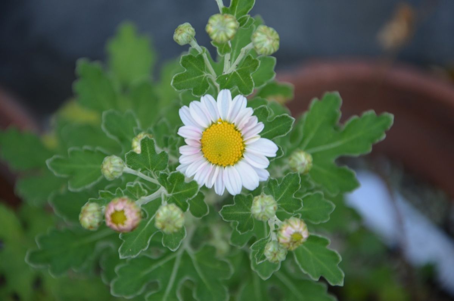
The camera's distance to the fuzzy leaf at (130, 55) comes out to 46 centimeters.
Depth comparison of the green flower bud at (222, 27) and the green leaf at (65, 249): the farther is the green leaf.
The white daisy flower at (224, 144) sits 31 centimeters from the camera.
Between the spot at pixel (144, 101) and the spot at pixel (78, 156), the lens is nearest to the spot at pixel (78, 156).
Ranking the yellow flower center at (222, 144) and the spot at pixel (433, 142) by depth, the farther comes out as the spot at pixel (433, 142).
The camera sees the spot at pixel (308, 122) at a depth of 36 centimeters.
